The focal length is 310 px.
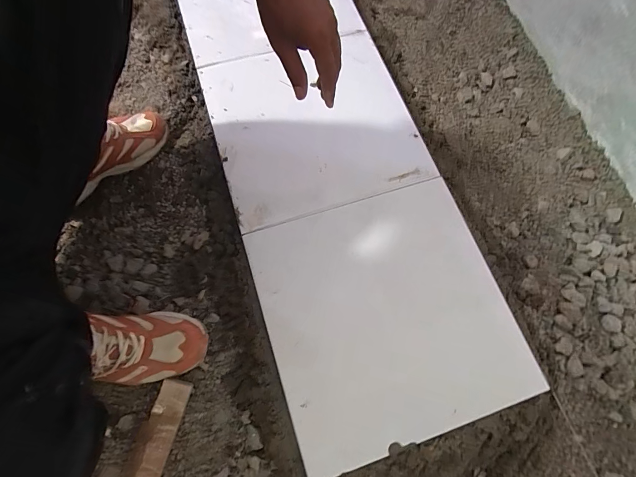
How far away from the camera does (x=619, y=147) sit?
671 millimetres

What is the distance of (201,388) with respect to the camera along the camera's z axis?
54.0 cm

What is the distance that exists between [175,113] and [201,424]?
64.1 cm

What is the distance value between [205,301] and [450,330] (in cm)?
43.7

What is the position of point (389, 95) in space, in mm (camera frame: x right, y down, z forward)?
(155, -310, 683)

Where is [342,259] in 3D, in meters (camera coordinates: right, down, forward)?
(0.044, 0.038, 0.570)

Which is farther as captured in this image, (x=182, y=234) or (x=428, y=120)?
(x=428, y=120)

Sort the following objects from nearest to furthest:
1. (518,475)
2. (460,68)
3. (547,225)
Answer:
(518,475), (547,225), (460,68)

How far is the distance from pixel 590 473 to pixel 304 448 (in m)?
0.481

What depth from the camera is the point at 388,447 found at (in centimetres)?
47.3

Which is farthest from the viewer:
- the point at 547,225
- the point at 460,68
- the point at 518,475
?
the point at 460,68

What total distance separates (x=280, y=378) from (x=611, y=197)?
0.789 m

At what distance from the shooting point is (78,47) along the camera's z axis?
1.043ft

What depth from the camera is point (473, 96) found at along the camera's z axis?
0.764 metres

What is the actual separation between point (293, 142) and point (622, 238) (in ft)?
2.349

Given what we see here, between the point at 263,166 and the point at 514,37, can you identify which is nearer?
the point at 263,166

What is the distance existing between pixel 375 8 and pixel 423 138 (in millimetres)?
438

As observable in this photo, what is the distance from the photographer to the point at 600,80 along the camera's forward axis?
2.233 feet

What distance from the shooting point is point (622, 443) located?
21.12 inches

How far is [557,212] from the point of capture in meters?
0.669

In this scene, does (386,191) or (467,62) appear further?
(467,62)

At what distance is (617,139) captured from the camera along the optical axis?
2.196 ft

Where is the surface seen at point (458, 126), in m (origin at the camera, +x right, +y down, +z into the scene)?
(0.327, -0.260, 0.733)
